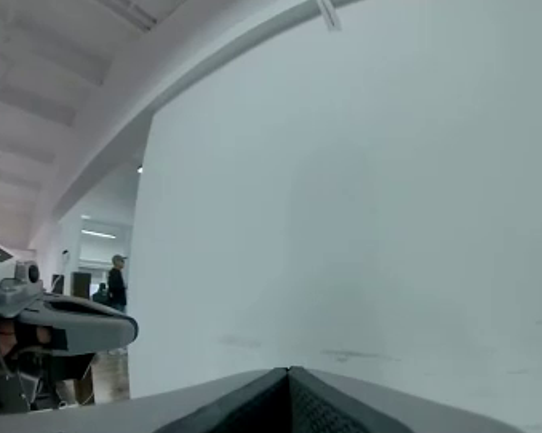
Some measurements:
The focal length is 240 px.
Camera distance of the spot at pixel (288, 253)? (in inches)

The spot at pixel (288, 253) sits about 22.6 inches away.

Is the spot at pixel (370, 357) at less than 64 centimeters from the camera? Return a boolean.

true

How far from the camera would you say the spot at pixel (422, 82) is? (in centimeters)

48.7 centimeters, roughly.

